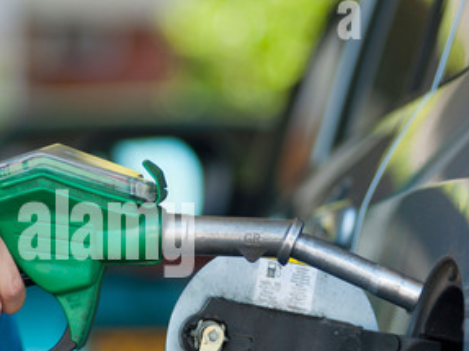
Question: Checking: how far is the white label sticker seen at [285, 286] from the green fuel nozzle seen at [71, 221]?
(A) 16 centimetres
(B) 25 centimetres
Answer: A

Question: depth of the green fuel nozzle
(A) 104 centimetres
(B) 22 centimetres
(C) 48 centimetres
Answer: A

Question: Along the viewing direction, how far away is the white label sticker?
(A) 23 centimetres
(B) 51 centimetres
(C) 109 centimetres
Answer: C

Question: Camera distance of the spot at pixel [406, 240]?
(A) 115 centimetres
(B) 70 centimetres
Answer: A

